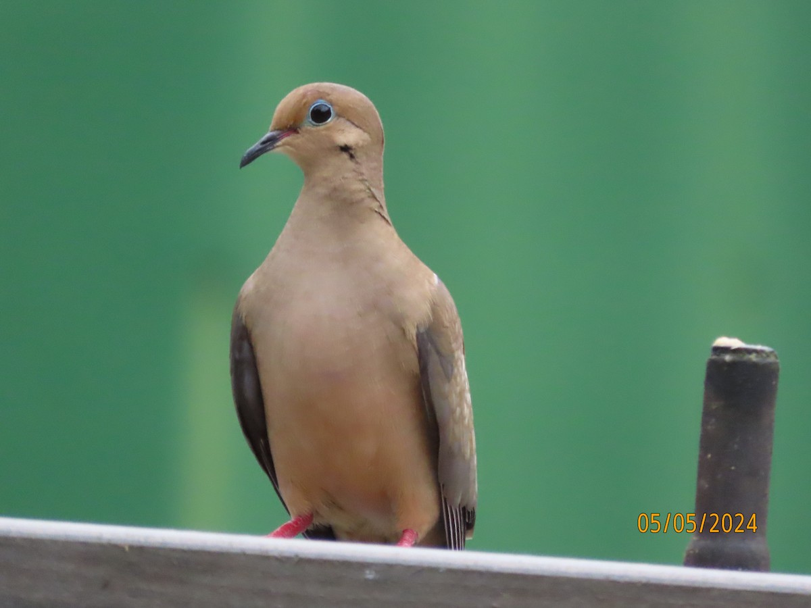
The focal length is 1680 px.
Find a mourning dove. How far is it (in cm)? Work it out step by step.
Pixel: (350, 348)
Opposite edges: (308, 86), (386, 540)
Size in pixels = sqrt((386 - 308)**2 + (540 - 86)**2) = 461 px
True size ~ 19.3 cm
Depth = focal length * true size / size in pixels = 1680 * 19.3 / 461 = 70.3 cm
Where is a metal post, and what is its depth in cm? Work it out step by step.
Pixel: (734, 458)
Opposite edges: (726, 568), (743, 343)
Size in pixels = sqrt((743 - 726)**2 + (568 - 343)**2) = 226 px
True size ~ 7.9 cm
Depth = focal length * true size / size in pixels = 1680 * 7.9 / 226 = 58.7 cm
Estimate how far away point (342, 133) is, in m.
0.698
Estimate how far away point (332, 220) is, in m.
0.696
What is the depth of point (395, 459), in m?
0.712
